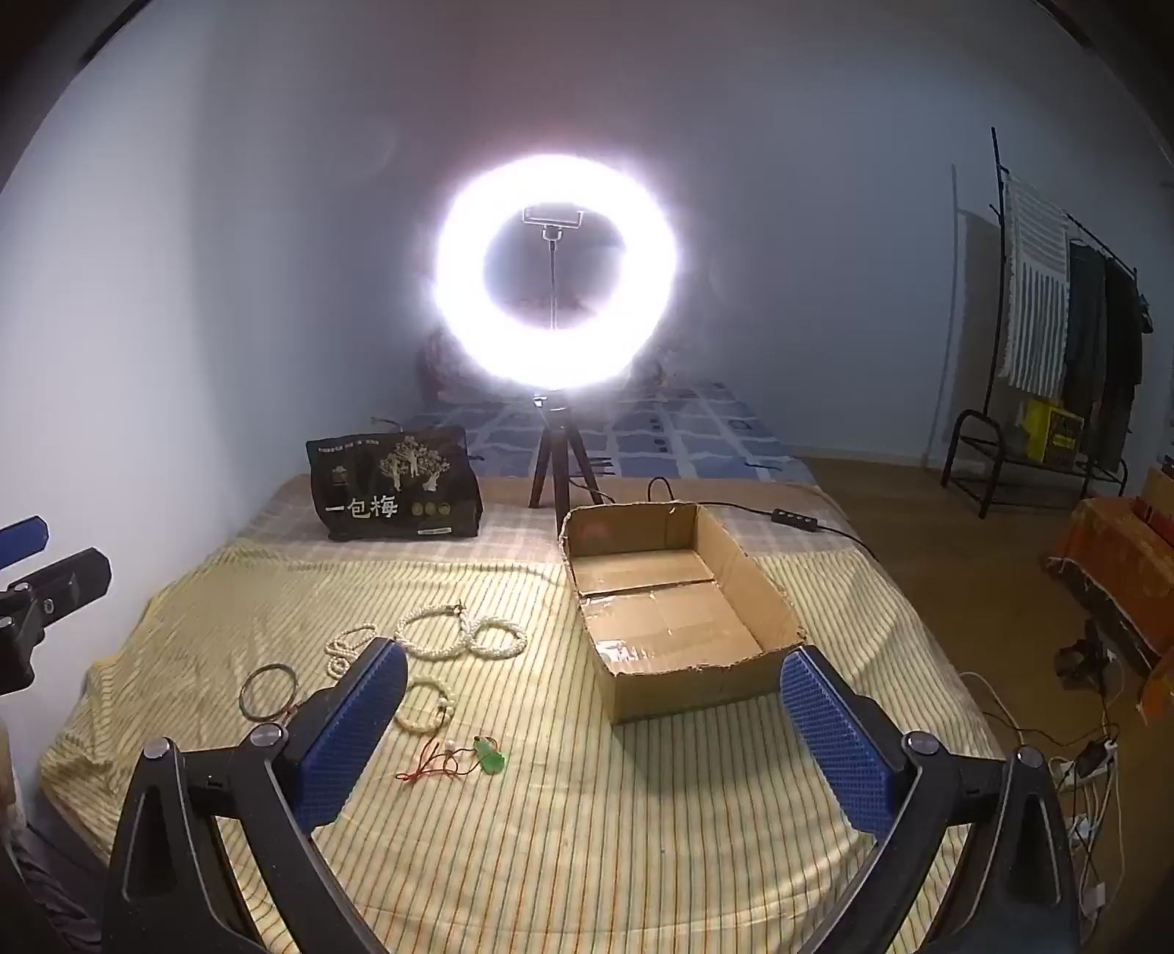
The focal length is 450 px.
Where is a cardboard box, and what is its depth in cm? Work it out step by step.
Position in the image: (687, 624)
Opposite edges: (585, 620), (769, 580)
Span in the image = √((769 - 585)² + (620 - 580)²) = 188 px
Actual span ≈ 18.4 cm
Distance = focal length × actual span / span in the image = 450 × 18.4 / 188 = 44.0 cm
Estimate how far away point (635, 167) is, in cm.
136.0
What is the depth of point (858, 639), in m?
0.39
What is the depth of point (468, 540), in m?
0.58
